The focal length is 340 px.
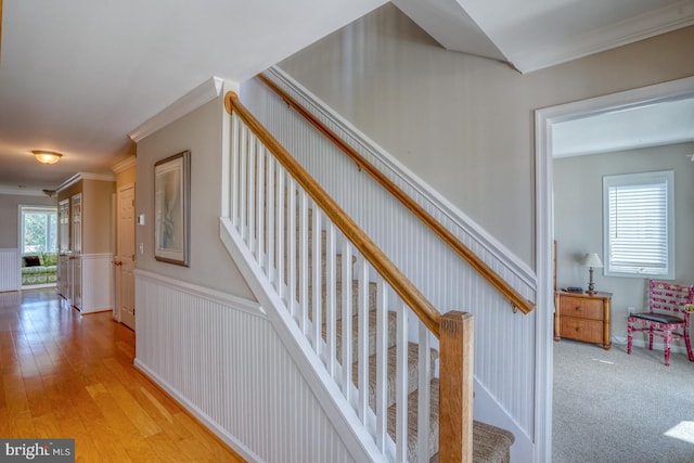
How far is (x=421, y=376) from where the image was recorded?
109 centimetres

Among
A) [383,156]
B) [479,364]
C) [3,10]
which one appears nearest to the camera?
[3,10]

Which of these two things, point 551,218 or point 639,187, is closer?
point 551,218

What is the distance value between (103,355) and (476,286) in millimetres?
3910

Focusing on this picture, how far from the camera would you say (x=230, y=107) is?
212 centimetres

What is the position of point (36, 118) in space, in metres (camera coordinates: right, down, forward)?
(-2.61, -0.95, 2.81)

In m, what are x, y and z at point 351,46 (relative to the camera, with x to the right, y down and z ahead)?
(0.04, -1.54, 2.78)

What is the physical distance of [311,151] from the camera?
2.91 m

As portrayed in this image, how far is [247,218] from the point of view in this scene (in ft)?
6.68

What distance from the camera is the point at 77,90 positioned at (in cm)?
230

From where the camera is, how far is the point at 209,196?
223 centimetres

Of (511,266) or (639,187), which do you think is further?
(639,187)

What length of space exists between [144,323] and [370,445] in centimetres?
269

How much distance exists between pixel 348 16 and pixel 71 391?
11.4 ft

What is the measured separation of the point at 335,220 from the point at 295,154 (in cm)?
184

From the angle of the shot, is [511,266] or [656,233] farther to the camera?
[656,233]

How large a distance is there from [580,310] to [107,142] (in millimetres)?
5788

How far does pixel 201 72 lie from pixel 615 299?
5.15 meters

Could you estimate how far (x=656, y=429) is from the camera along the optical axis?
7.53 ft

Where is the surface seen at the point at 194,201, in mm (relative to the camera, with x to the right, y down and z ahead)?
(-1083, -216, 2383)

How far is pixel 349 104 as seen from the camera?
2.74m

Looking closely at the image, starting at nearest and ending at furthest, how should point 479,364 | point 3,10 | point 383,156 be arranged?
point 3,10 → point 479,364 → point 383,156

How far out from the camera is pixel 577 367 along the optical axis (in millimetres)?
3396
